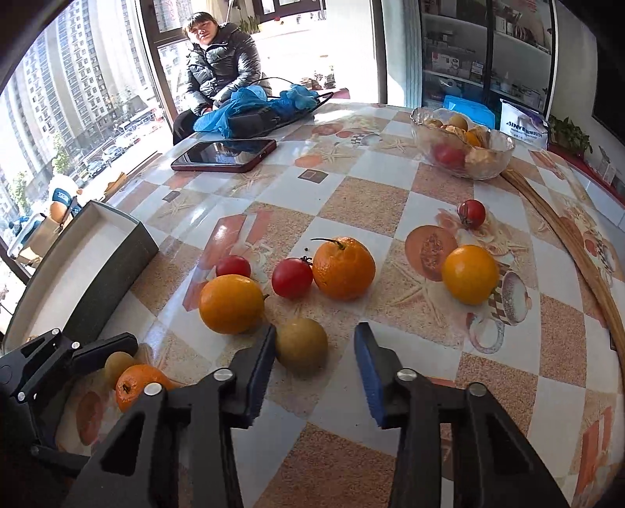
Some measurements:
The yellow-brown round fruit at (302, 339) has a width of 0.024 m.
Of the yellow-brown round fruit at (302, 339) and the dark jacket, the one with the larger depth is the dark jacket.
